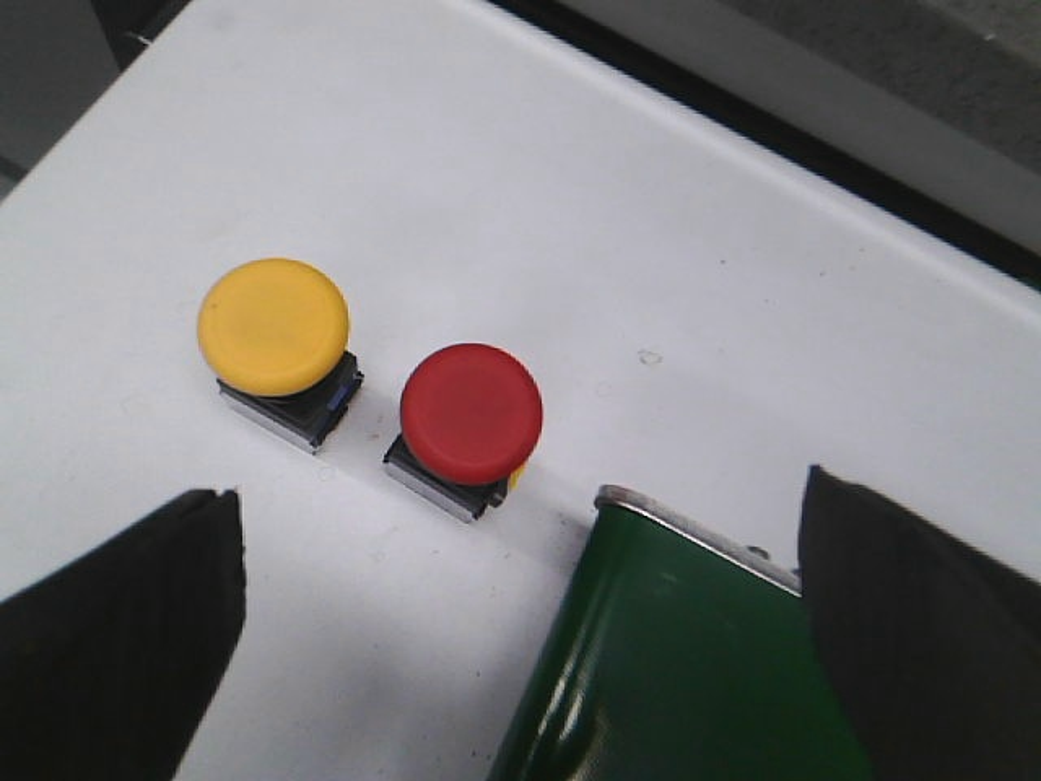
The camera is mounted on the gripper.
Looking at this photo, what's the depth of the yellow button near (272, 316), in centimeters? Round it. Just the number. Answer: 21
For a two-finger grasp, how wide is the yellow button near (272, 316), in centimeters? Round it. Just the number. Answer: 4
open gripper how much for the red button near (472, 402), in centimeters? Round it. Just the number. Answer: 4
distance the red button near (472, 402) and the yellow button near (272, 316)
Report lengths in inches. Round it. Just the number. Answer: 2
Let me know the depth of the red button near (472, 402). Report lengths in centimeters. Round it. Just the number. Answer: 21
